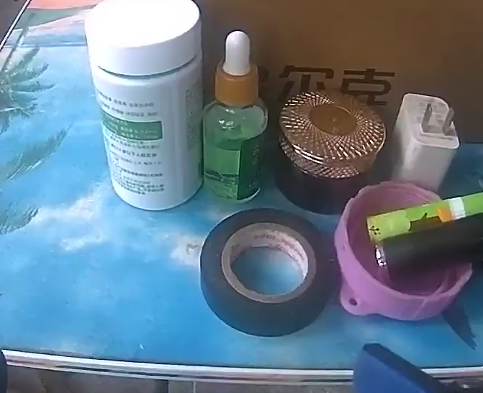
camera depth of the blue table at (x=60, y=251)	27.2 cm
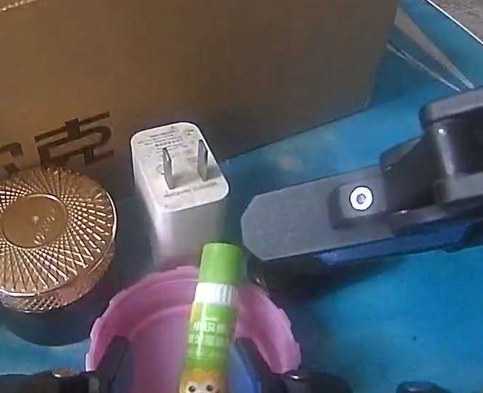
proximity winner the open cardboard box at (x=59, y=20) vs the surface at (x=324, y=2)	The open cardboard box at (x=59, y=20)
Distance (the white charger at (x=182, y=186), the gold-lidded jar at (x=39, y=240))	5.4 cm
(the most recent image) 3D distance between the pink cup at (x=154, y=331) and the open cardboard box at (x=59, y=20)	11.0 cm
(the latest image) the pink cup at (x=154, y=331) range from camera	17.9 cm
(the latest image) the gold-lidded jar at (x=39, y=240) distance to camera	17.4 cm
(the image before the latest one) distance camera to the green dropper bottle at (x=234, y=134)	26.4 cm
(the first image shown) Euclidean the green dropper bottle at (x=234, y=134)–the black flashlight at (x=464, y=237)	12.3 cm
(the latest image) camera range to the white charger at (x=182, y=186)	19.2 cm
